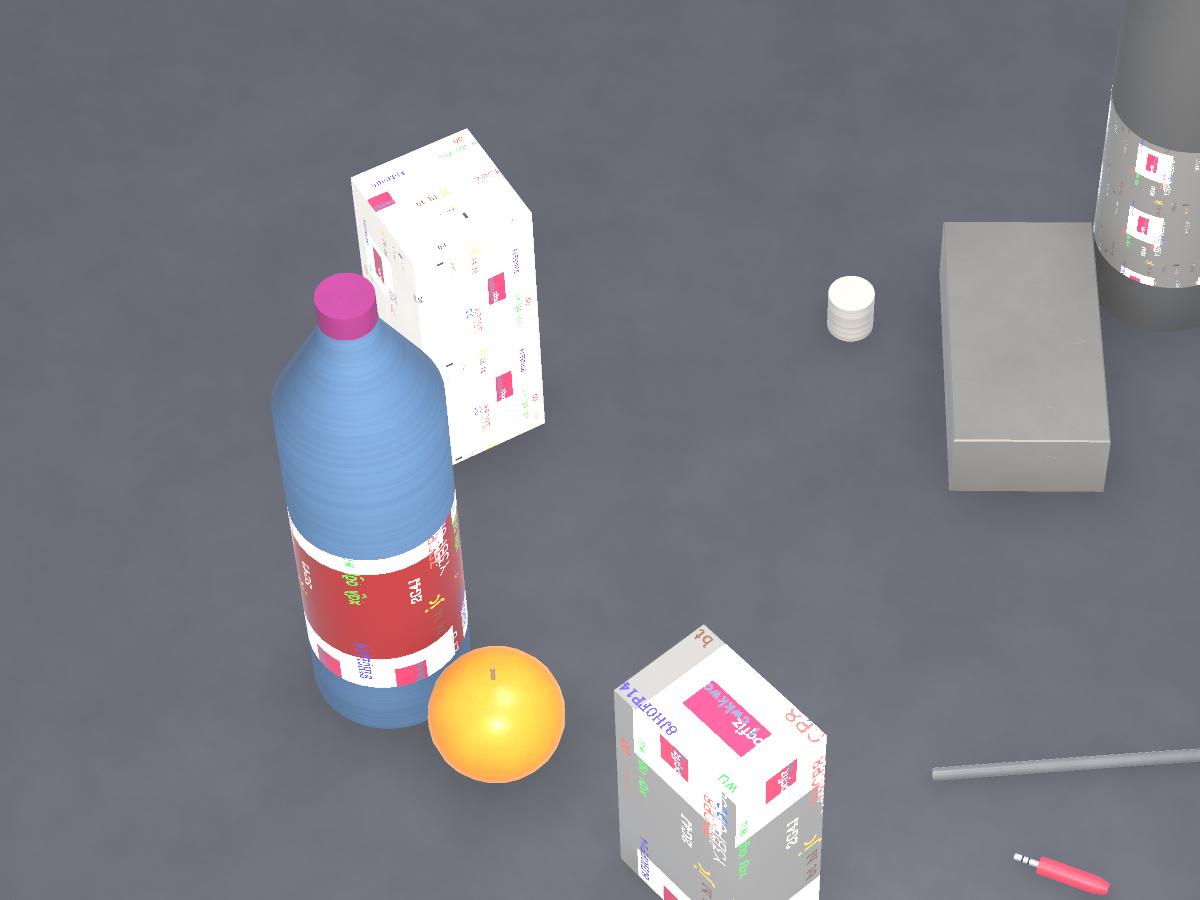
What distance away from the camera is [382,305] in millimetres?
1892

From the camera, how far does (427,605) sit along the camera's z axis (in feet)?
5.766

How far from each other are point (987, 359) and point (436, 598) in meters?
0.374

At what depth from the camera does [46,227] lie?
2071mm

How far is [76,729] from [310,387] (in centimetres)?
30.6

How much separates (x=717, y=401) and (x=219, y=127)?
389 millimetres

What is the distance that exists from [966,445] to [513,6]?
48.8 centimetres

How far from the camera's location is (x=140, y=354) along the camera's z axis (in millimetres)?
2005

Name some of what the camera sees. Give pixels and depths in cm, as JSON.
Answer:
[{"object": "cylinder", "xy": [850, 308], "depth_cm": 197.5}, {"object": "box", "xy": [1023, 357], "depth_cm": 192.3}]

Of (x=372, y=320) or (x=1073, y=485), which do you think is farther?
(x=1073, y=485)

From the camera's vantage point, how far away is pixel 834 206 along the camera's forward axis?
2064 millimetres

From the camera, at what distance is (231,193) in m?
2.085

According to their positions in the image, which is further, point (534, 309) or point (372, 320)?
point (534, 309)

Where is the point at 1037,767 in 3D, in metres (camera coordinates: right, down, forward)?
(0.236, 0.171, 1.798)

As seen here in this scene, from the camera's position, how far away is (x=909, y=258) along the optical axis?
203.6cm

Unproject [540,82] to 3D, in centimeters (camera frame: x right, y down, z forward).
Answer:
(-3.8, -23.6, 213.8)

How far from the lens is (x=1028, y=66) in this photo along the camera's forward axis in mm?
2135
